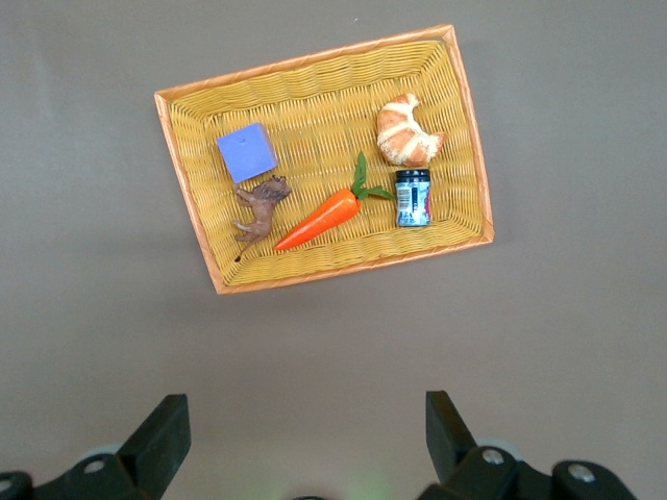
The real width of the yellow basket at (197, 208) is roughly 38.4 centimetres.
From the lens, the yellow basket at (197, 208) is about 53.1 centimetres away.
